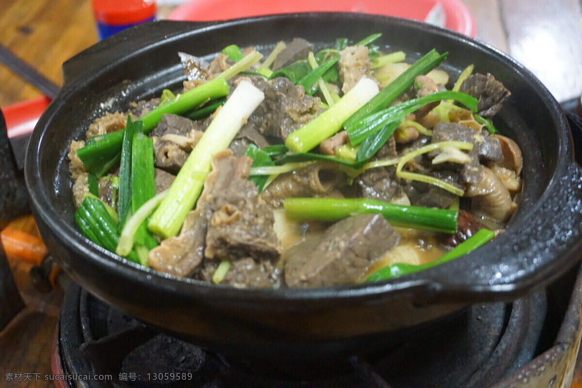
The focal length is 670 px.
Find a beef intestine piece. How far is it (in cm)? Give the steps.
Position in the image: (303, 183)
Endpoints: (262, 196), (341, 171)
Size in pixels = √((341 - 262)² + (196 - 171)²) = 83 px
Physical size ≈ 3.6 cm
Distance from the camera = focal length · physical size / size in pixels = 670 · 3.6 / 83 = 29.1 cm
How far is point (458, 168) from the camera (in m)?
0.287
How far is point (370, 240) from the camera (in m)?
0.258
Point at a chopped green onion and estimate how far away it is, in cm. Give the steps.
Position in the image: (373, 208)
Endpoints: (282, 204), (456, 220)
Size in pixels = √((456 - 282)² + (220 - 204)²) = 175 px
Physical size ≈ 7.2 cm
Distance from the camera = focal length · physical size / size in pixels = 670 · 7.2 / 175 = 27.6 cm
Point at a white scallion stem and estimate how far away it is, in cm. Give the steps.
Position in the image: (203, 159)
Endpoints: (156, 234), (252, 85)
Size in pixels = √((252 - 156)² + (234 - 85)²) = 177 px
Physical size ≈ 7.7 cm
Distance from the camera = focal length · physical size / size in pixels = 670 · 7.7 / 177 = 29.1 cm
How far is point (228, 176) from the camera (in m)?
0.280
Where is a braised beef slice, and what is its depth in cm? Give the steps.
Position in the image: (340, 252)
Endpoints: (285, 278), (393, 229)
Size in pixels = √((393 - 285)² + (278 - 229)²) = 119 px
Physical size ≈ 4.6 cm
Distance from the camera = focal length · physical size / size in pixels = 670 · 4.6 / 119 = 25.9 cm
